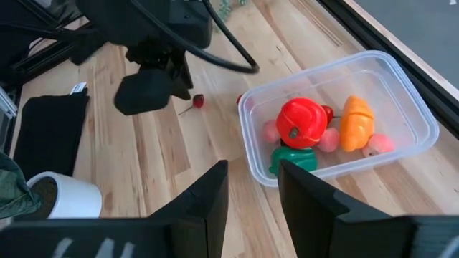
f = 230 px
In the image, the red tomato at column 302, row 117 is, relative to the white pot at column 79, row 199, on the right.
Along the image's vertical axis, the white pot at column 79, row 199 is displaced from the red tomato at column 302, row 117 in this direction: down.
